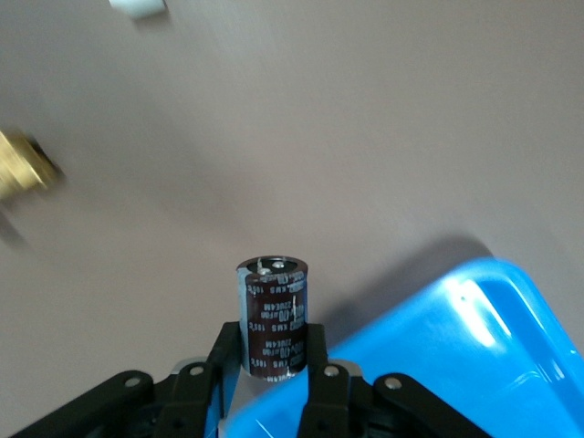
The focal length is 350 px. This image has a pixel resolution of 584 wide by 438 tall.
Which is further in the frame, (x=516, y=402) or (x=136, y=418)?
(x=516, y=402)

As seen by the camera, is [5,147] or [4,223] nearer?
[5,147]

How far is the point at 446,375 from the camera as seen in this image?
0.932ft

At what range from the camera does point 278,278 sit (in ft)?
0.47

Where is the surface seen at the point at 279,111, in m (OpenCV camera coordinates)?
(-0.011, -0.078, 0.247)

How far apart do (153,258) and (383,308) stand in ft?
0.60

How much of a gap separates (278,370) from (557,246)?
0.792 feet

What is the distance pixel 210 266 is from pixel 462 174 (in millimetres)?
199

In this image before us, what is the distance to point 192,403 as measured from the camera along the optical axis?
9.5 centimetres

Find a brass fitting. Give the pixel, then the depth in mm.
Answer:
[24,169], 232 mm

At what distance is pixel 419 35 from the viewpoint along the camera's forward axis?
23.7cm

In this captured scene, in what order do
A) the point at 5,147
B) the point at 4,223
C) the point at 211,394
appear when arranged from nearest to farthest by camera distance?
the point at 211,394 → the point at 5,147 → the point at 4,223

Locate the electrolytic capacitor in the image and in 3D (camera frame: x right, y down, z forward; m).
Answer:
(273, 315), at (-0.009, 0.037, 0.142)

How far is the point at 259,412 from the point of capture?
259mm

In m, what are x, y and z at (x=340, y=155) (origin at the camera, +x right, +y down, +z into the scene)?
(0.033, -0.048, 0.253)

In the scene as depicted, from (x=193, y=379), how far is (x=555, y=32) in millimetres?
300

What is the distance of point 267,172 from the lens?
256mm

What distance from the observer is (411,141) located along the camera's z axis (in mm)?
251

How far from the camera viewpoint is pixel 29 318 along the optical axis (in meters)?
0.28
